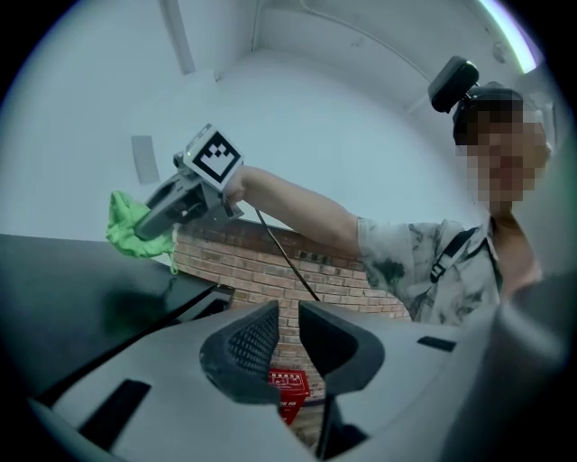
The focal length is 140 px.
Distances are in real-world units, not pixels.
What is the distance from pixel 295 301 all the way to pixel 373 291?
56.2 cm

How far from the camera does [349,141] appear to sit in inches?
28.47

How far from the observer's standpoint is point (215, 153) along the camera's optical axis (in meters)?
0.154

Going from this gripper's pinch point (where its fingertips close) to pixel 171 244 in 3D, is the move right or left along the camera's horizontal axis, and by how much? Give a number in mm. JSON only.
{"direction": "left", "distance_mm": 192}

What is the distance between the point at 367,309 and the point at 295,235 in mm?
734

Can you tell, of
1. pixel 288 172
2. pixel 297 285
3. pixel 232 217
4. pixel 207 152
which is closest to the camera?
pixel 207 152

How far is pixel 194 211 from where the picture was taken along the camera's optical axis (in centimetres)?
18.4

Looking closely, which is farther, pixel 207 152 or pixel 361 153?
pixel 361 153

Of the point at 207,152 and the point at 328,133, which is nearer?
the point at 207,152

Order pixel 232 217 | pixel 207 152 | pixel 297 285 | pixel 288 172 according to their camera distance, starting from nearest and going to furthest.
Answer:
pixel 207 152 < pixel 232 217 < pixel 288 172 < pixel 297 285

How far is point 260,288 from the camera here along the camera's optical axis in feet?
2.311

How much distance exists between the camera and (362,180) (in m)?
0.715

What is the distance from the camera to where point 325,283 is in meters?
0.766

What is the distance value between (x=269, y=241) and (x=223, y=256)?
0.263 metres

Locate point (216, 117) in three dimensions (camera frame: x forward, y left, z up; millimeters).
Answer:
(585, 410, 653)

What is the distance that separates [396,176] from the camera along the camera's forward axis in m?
0.782

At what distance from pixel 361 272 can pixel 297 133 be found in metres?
0.925

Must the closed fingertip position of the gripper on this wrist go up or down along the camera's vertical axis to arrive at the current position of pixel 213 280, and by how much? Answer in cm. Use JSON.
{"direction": "down", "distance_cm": 20.8}

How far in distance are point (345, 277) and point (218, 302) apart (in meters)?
0.781

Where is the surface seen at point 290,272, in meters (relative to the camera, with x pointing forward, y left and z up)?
(0.739, -0.011, -0.222)

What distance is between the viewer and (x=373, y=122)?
799mm

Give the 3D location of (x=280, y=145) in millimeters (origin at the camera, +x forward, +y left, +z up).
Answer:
(636, 42, 450)

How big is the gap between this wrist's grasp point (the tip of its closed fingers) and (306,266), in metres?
0.668

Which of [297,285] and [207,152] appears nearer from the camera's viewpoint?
[207,152]

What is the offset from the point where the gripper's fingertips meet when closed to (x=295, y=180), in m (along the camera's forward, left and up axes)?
(0.525, -0.023, 0.307)

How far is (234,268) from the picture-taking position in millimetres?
690

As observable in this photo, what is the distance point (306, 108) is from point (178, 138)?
0.777 metres
